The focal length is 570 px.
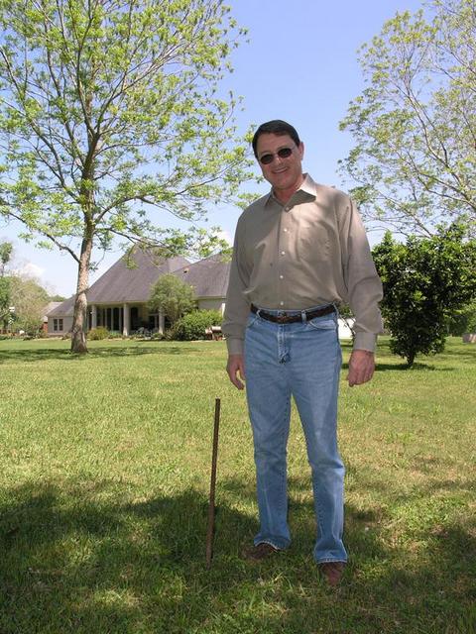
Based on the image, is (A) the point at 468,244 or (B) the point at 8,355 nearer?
(A) the point at 468,244

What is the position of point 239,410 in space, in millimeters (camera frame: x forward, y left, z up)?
(9008, -24, -1488)

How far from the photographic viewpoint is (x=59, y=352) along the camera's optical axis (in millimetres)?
27016

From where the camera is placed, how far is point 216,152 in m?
25.4

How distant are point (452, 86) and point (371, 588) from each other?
93.3 feet

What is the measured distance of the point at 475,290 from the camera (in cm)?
1609

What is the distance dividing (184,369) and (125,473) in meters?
10.8

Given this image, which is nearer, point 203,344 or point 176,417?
point 176,417

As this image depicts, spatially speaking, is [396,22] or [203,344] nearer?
[396,22]

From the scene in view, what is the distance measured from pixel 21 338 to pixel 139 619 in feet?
224

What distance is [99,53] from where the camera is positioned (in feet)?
73.3

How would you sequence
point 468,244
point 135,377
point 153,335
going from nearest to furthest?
point 135,377
point 468,244
point 153,335

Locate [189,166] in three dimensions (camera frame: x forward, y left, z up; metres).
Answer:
(24.72, 2.10, 6.55)

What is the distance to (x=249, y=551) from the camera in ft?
12.0

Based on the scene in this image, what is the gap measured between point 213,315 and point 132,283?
1397cm

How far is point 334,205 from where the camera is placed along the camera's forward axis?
3.37 meters

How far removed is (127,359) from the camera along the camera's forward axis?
20.8 metres

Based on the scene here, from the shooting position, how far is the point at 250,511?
14.5 feet

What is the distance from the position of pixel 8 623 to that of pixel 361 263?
105 inches

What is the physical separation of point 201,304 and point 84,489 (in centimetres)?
4251

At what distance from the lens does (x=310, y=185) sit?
135 inches

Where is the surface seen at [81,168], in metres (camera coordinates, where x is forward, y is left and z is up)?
(24.91, 6.86, 6.51)

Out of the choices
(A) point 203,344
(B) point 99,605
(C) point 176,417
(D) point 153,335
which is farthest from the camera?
(D) point 153,335
